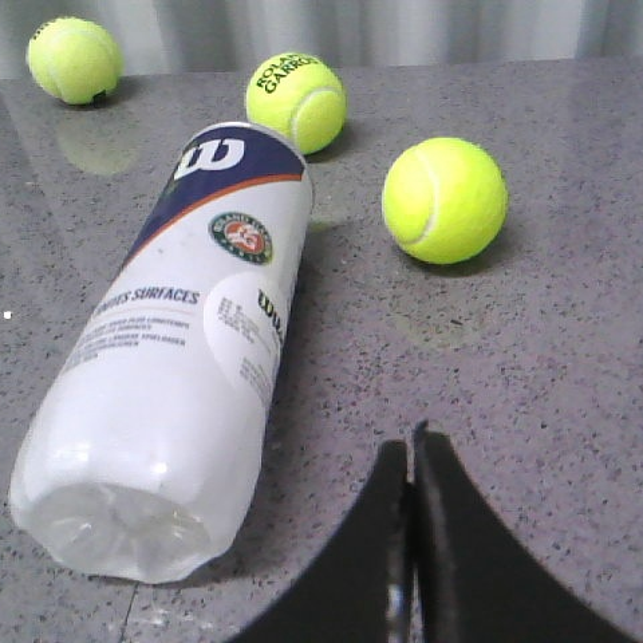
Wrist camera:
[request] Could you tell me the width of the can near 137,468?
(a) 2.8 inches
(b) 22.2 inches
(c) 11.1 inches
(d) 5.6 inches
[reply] a
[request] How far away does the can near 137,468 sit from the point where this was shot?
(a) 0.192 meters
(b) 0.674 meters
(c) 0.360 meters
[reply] a
